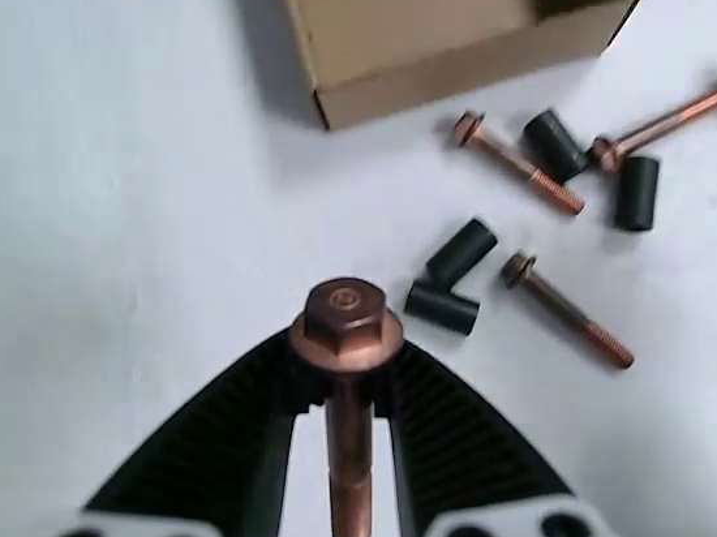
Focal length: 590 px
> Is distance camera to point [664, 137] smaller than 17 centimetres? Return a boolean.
False
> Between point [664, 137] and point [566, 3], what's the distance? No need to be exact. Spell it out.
Eight centimetres
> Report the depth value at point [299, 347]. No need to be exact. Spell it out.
Twelve centimetres
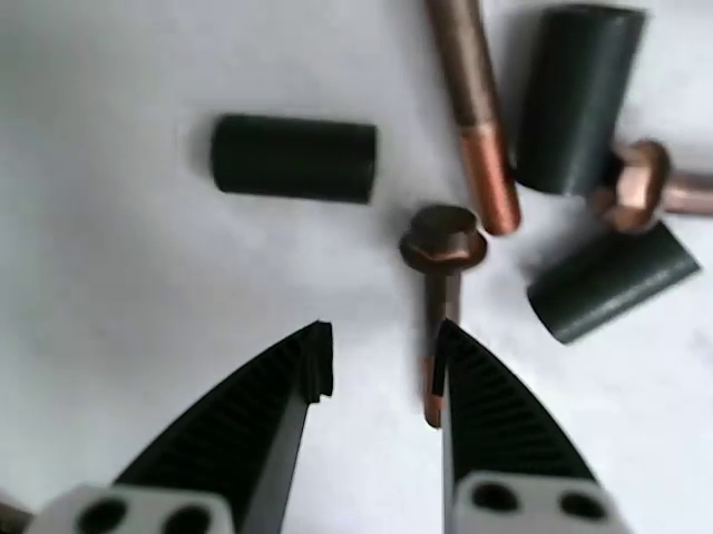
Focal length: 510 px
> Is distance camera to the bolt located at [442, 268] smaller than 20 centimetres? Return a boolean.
True
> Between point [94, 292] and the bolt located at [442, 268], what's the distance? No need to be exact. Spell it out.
Eleven centimetres
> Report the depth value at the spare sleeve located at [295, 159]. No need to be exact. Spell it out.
Twelve centimetres
